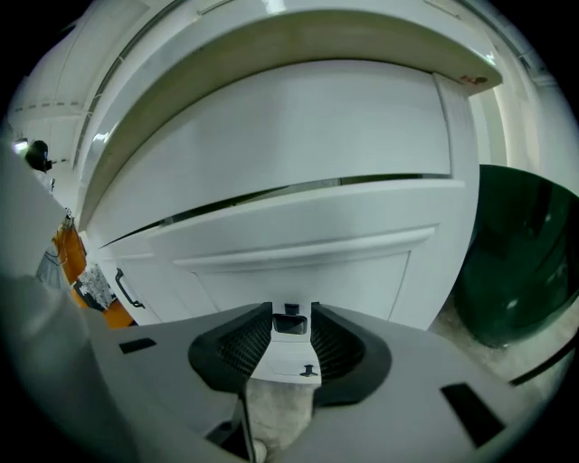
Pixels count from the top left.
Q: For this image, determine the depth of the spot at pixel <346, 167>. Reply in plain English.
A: 2.9 in, roughly.
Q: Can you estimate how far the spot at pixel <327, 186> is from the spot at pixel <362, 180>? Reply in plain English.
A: Somewhere around 0.9 in.
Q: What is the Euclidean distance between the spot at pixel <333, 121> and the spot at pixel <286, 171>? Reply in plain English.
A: Looks like 1.7 in.
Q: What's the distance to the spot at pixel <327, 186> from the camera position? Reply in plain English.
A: Roughly 3.3 in.
